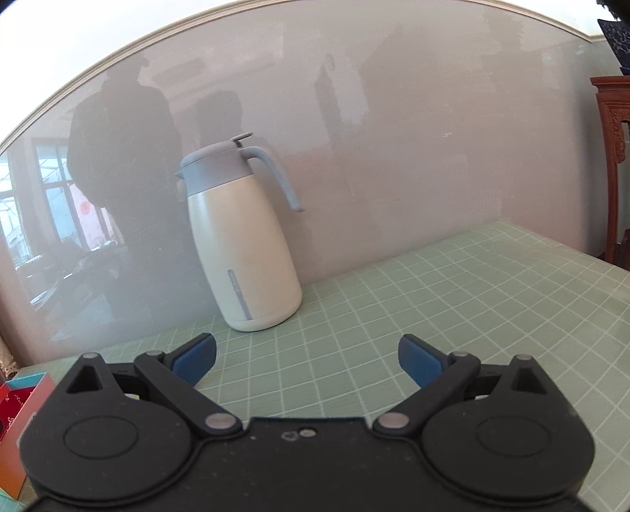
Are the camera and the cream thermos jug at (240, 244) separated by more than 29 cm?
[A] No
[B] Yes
[B] Yes
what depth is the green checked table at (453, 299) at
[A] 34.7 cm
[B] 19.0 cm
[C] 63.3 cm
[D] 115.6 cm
[A] 34.7 cm
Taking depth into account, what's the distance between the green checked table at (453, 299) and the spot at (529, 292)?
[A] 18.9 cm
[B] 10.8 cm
[B] 10.8 cm
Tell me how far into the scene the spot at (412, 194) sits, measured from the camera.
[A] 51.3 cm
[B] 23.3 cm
[A] 51.3 cm
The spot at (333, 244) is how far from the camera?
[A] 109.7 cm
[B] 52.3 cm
[B] 52.3 cm
